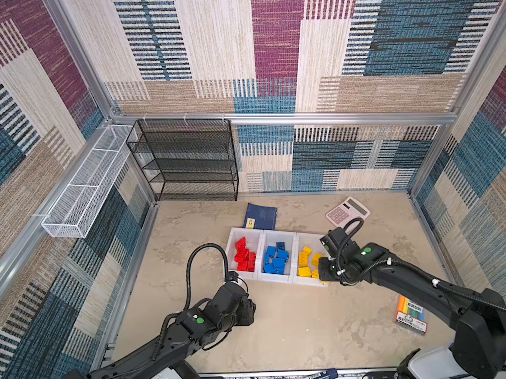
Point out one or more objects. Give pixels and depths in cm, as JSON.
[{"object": "black wire mesh shelf", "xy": [180, 159], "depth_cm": 111.8}, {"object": "white wire mesh basket", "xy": [104, 162], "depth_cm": 85.2}, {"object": "blue notebook", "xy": [256, 216], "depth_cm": 113.7}]
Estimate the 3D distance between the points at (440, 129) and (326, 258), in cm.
70.1
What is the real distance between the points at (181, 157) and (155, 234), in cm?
32.8
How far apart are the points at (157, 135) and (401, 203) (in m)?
1.045
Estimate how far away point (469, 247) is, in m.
0.928
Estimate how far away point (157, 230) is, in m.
1.117
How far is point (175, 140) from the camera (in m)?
1.043
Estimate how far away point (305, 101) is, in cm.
93.8
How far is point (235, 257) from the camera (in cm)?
94.7
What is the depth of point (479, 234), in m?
0.882
